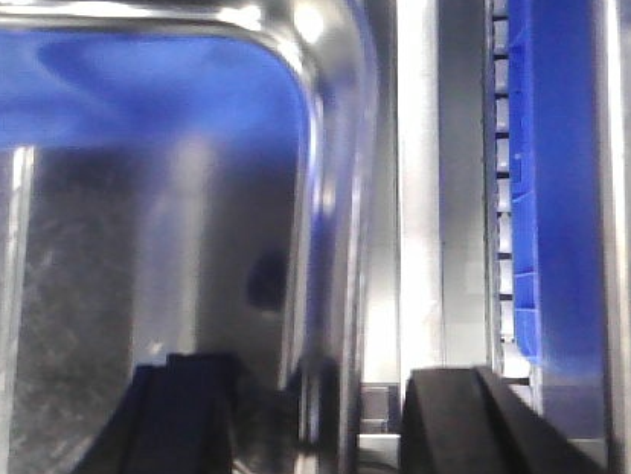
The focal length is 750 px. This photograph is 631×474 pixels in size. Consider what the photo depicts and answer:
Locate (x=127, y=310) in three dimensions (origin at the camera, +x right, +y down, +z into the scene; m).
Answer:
(-0.035, 0.014, 0.139)

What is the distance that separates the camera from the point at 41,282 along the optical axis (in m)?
0.14

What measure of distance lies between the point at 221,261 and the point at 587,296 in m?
0.06

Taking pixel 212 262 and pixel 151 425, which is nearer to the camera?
pixel 151 425

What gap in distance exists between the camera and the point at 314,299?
126mm

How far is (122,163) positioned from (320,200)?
4.0 centimetres

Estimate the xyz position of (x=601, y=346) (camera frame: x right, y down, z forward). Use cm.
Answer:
(4.1, 1.6, 11.1)

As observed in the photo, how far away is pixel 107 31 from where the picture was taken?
0.398 feet

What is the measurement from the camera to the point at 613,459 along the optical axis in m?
0.11

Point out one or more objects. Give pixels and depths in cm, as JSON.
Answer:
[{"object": "tray", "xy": [40, 255], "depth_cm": 14.2}]

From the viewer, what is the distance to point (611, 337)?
11.0 centimetres

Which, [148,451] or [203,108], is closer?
[148,451]

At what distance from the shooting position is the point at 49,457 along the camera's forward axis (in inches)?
5.53

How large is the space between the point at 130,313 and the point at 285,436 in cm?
3.7

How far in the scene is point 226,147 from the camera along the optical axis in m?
0.13

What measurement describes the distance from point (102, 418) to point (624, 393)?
8.9cm

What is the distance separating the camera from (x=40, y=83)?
0.431 feet

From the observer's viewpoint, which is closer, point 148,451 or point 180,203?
point 148,451
